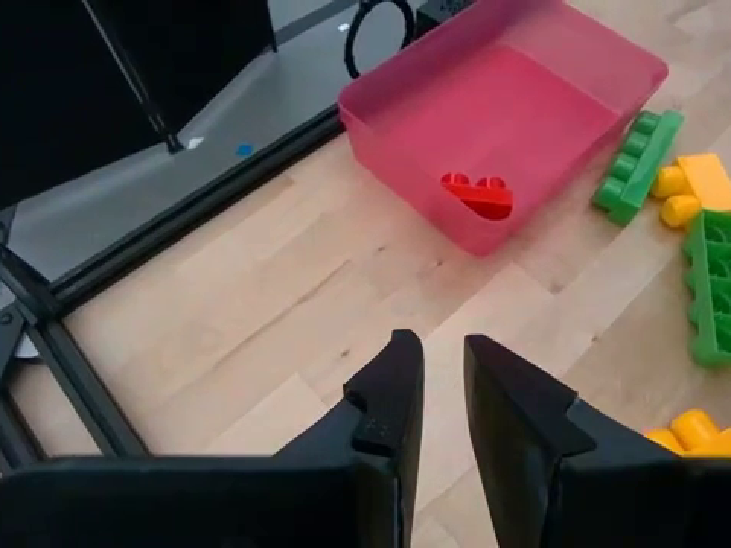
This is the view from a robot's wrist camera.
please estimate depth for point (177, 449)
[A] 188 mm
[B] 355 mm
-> [B] 355 mm
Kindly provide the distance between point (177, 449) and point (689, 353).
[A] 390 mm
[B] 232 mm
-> [A] 390 mm
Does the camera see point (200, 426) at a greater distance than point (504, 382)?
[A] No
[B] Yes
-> [B] Yes
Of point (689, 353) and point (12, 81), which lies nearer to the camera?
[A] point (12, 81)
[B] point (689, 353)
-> [B] point (689, 353)
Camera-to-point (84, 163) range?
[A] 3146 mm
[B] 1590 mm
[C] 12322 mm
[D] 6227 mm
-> [B] 1590 mm
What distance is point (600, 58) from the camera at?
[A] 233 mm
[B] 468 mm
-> [B] 468 mm
